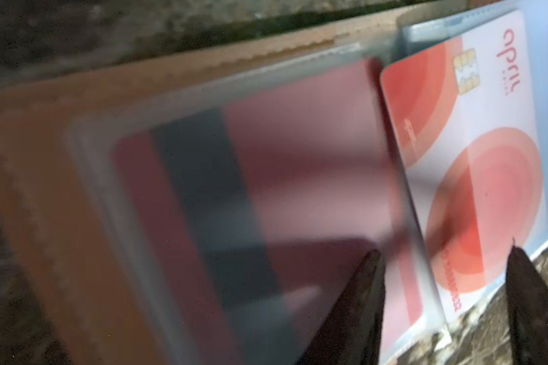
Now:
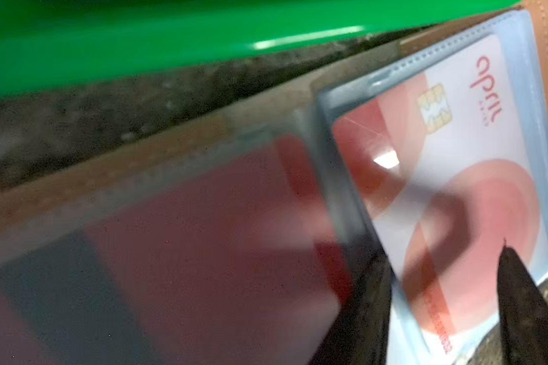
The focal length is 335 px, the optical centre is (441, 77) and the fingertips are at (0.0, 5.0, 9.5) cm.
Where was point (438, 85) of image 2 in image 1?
[471, 50]
